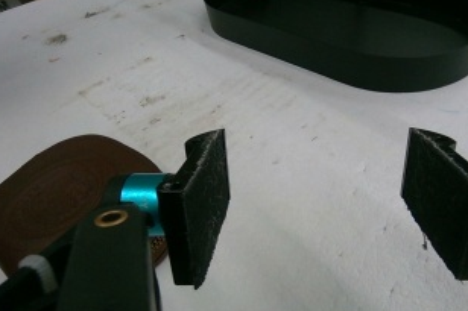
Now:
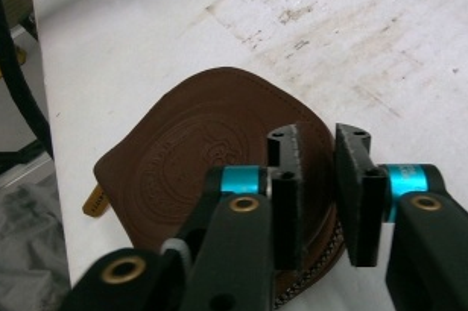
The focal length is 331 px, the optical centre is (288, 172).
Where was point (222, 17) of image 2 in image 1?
[93, 100]
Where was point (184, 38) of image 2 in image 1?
[57, 115]
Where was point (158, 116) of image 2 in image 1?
[30, 169]
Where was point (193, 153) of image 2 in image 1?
[59, 192]
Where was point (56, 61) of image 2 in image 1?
out of view
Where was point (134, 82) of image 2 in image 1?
[3, 149]
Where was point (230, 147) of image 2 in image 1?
[89, 185]
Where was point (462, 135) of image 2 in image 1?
[251, 173]
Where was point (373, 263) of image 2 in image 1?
on the gripper
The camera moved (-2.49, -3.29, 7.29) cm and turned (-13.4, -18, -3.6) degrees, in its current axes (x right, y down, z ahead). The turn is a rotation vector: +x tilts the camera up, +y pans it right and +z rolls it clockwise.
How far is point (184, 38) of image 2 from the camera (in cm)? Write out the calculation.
Match in image 1: (57, 115)
Lens distortion: small
Without the rotation = (57, 115) rotated by (13.4, 18, 3.6) degrees = (183, 35)
Shift in y = 35 − 38 = -3 px, too small to triangulate
Depth by eye ≈ 23.1 cm
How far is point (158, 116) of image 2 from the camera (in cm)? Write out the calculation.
Match in image 1: (30, 169)
Lens distortion: small
Without the rotation = (30, 169) rotated by (13.4, 18, 3.6) degrees = (166, 85)
Shift in y = 85 − 116 = -31 px
Pixels from centre = 85 − 172 = -87 px
Depth = (focal length × move down − pixels from centre × move ahead) ÷ shift = (331 × (-3.29) − (-87) × 7.29) ÷ (-31) = (-1088.99 − (-634.23)) ÷ (-31) = -454.76 ÷ (-31) = 14.7 cm
